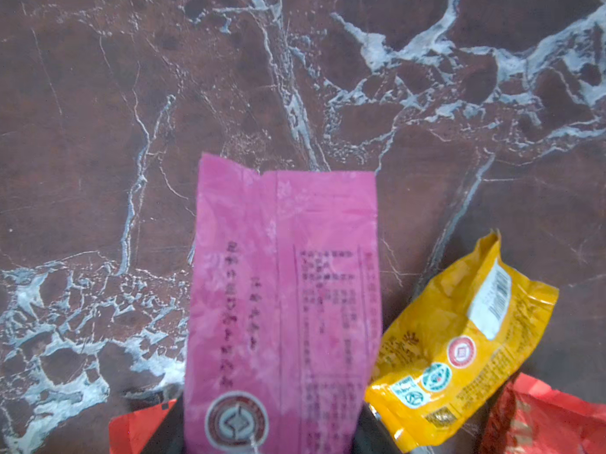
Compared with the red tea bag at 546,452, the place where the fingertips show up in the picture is higher.
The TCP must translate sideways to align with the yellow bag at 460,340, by 9 centimetres to the right.
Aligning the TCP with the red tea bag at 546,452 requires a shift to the right.
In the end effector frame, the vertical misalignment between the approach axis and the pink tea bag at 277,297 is 4 centimetres up.
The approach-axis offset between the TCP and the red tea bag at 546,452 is 3 centimetres.
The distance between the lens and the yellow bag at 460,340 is 14 centimetres.
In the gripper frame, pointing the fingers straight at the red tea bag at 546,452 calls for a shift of 15 centimetres to the right and 8 centimetres down.
